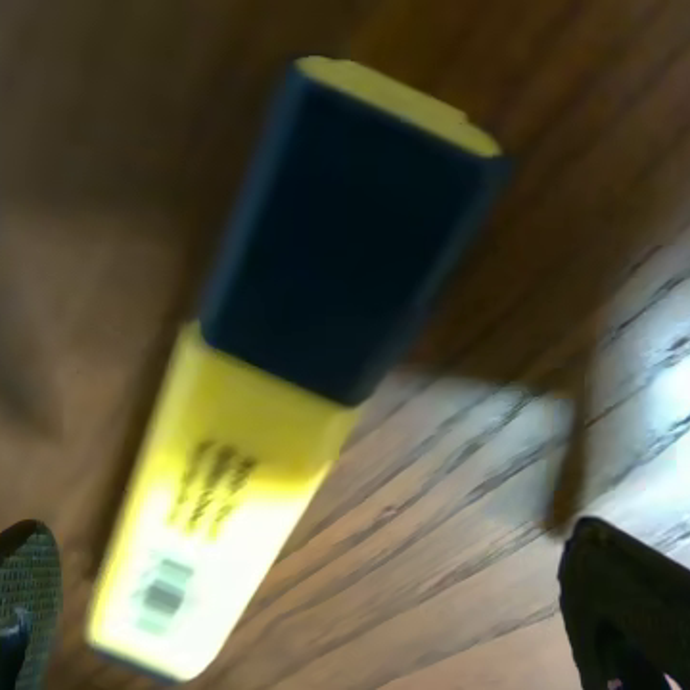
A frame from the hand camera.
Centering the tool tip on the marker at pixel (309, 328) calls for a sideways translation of 0.001 m to the right.
